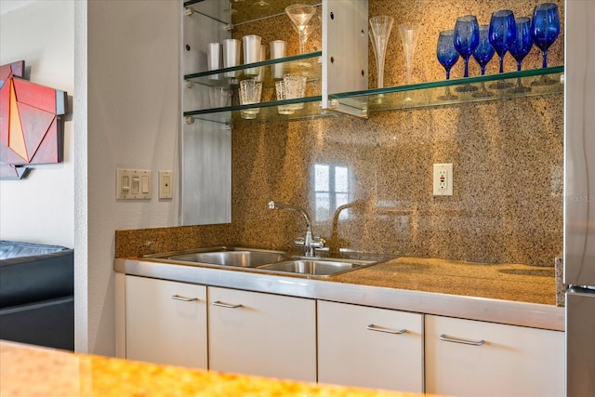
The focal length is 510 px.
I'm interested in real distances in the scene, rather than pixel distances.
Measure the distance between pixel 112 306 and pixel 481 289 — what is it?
1.41 metres

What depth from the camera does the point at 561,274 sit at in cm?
119

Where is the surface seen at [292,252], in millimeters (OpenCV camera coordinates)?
(-22, 237, 2264)

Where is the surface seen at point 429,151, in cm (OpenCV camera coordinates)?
(50, -18, 197)

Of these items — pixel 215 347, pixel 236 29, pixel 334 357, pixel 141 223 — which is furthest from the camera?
pixel 236 29

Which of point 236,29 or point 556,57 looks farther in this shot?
point 236,29

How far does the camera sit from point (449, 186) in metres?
1.93

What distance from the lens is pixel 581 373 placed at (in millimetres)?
1125

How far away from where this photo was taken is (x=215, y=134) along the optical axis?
247 centimetres

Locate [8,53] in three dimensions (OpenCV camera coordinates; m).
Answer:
(-2.14, -1.08, 3.82)

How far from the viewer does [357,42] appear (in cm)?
206

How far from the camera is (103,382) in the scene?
0.50m

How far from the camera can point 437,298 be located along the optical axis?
1.33 metres

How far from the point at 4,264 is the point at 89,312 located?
0.52 m

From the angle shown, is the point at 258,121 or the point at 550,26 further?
the point at 258,121

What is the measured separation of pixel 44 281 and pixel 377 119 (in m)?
1.65

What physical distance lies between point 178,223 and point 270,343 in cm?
87

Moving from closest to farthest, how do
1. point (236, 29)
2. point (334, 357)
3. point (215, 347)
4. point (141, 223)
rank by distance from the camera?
point (334, 357)
point (215, 347)
point (141, 223)
point (236, 29)

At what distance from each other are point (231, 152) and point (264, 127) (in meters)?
0.23

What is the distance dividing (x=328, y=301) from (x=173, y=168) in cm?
109

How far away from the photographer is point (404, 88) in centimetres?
175

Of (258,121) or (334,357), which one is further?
(258,121)

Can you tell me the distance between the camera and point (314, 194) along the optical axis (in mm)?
2271
